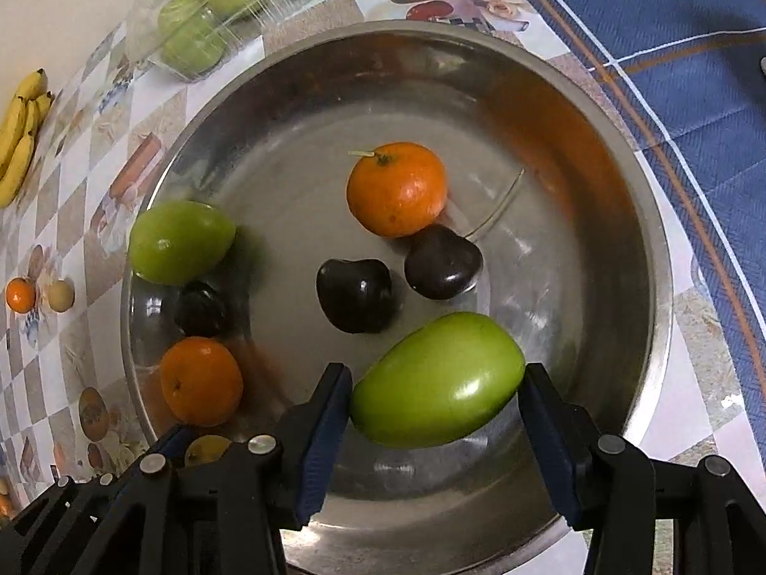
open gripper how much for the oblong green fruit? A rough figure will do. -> 0.03 metres
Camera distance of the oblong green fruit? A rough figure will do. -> 0.10 metres
